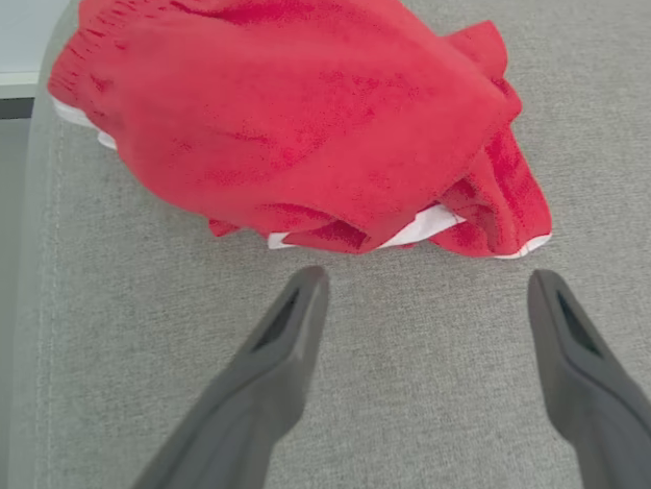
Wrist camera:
The actual distance between the surface at column 423, row 360 and the surface at column 313, row 445 is close to 5.4 cm.
The actual distance between the surface at column 597, row 298 and the surface at column 36, row 474 is close to 22.2 cm.
The actual distance between the surface at column 583, row 43 and the surface at column 321, row 488 is close to 25.8 cm.
The camera sees the surface at column 36, row 474 at a depth of 19.4 cm.
Judging by eye, the surface at column 597, row 298 is 20.3 cm from the camera.
Relative to the camera, the surface at column 423, row 360 sits at a depth of 20.4 cm.
